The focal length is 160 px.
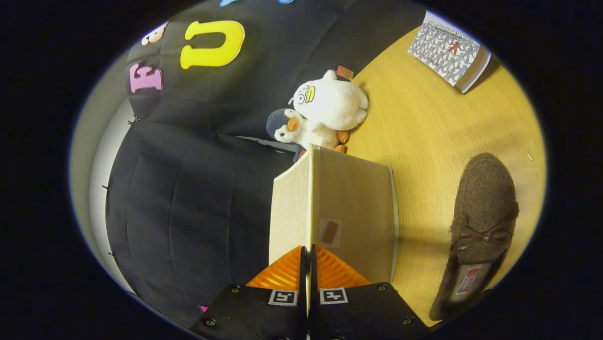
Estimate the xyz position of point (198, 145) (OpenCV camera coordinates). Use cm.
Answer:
(-64.5, -18.4, 88.1)

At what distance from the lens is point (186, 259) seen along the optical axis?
2.093 ft

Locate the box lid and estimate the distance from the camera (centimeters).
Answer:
(354,204), 20.9 centimeters

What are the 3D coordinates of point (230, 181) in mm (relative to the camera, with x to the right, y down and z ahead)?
(-417, 74, 903)

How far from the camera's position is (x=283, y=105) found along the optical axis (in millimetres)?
747

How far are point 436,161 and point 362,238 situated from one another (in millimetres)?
188

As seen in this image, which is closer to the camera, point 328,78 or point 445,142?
point 445,142

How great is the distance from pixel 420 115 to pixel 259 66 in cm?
61.1

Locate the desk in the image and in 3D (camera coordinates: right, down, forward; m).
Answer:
(423, 128), at (0.221, -0.091, 0.231)

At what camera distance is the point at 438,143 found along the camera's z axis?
0.20 meters

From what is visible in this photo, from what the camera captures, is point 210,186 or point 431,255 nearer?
point 431,255

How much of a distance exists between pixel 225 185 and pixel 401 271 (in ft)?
3.07

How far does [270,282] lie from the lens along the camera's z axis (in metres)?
0.08

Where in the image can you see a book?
(448,51)

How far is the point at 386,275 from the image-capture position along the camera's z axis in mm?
196

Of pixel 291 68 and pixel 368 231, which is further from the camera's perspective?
pixel 291 68

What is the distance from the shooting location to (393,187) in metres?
0.28

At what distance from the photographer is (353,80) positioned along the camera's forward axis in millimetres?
475

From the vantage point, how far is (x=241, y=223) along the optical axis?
2.803ft

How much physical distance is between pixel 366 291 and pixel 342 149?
1.372 feet
